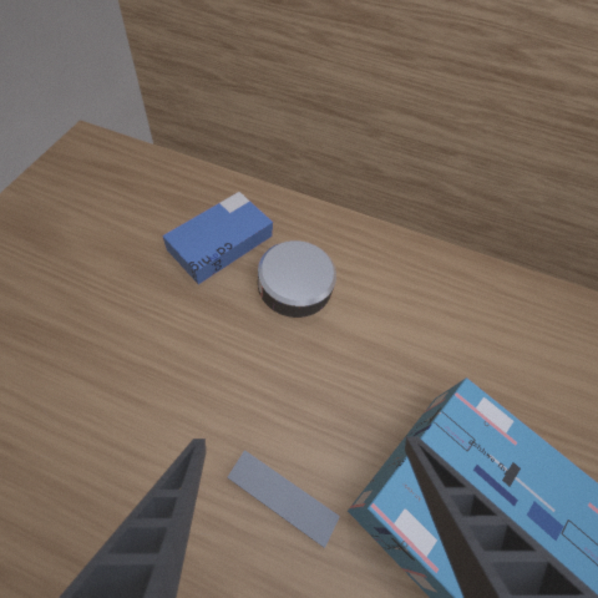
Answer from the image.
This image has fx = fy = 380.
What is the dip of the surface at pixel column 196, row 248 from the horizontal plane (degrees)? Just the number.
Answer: 0
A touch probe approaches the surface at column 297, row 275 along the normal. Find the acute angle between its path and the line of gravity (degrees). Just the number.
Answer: 0
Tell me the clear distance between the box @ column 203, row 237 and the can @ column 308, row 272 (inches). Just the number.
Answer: 1.1
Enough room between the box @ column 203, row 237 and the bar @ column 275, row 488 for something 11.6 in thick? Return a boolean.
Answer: false
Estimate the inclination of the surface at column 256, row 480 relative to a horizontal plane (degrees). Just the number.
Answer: 0
